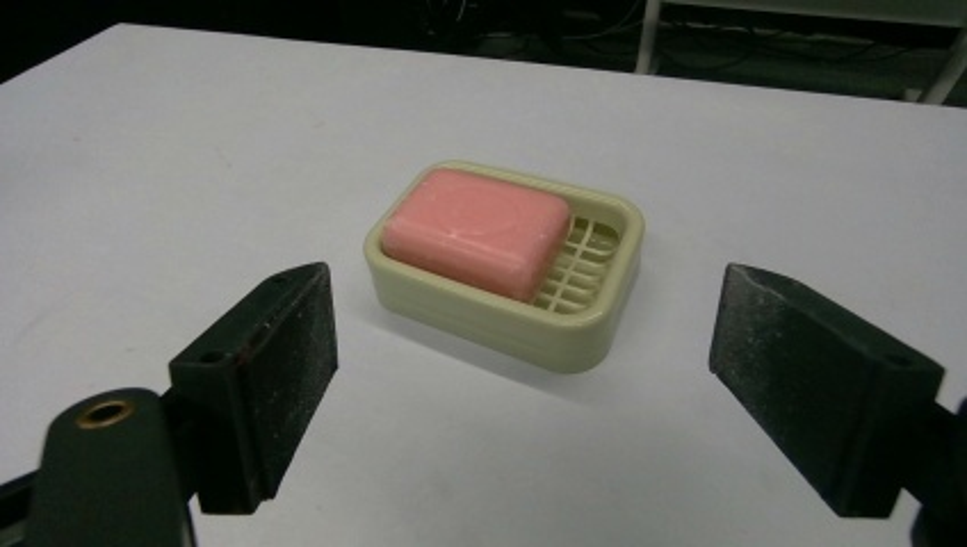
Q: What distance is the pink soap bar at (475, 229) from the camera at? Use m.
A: 0.222 meters from the camera.
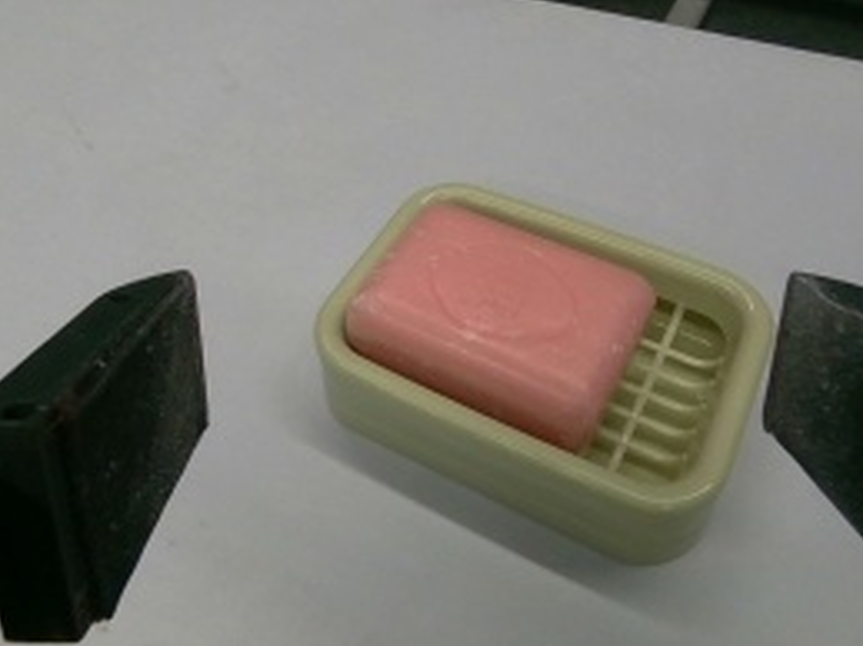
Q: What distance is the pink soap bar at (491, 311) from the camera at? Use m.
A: 0.202 meters from the camera.
